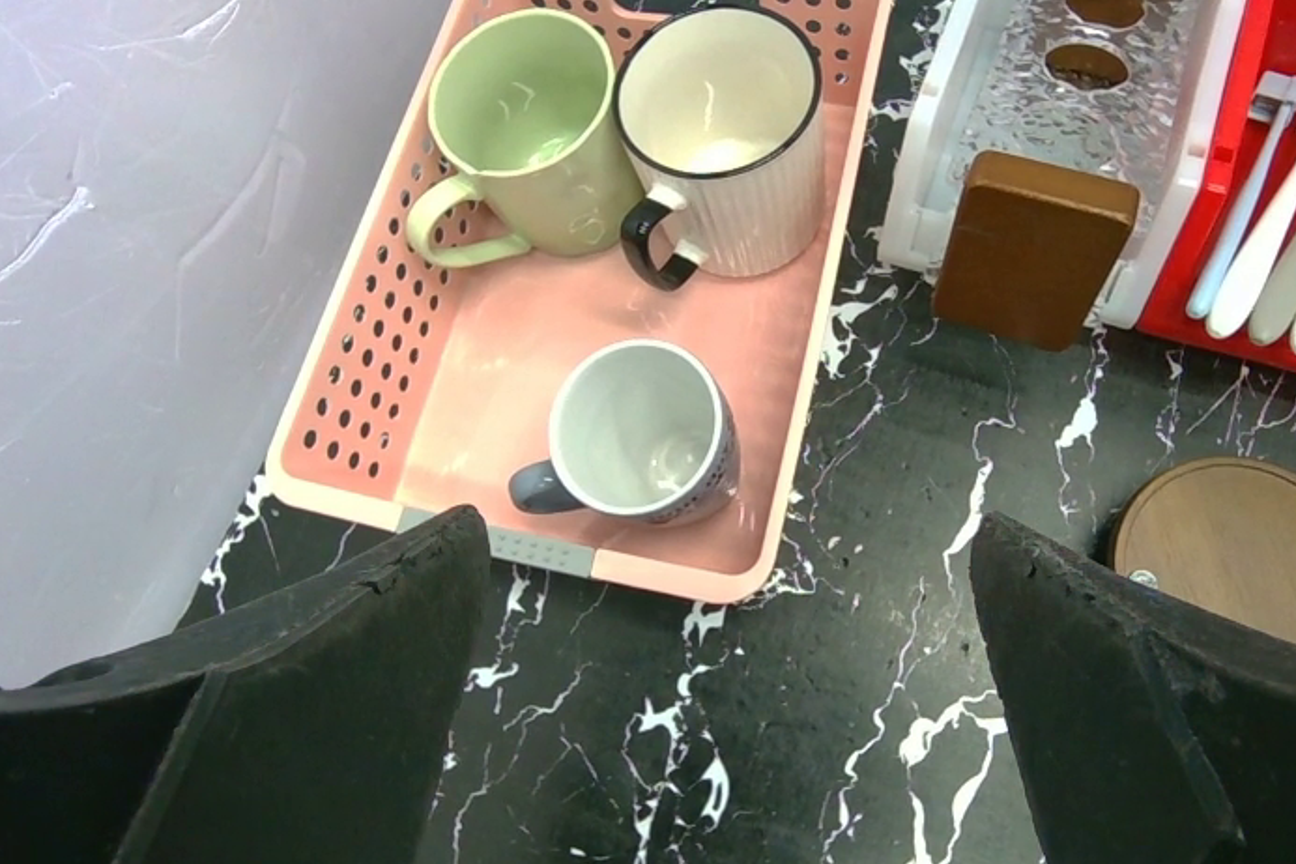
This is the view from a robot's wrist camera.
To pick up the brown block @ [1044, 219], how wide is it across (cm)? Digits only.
5.9
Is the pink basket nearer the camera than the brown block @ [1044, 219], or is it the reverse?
brown block
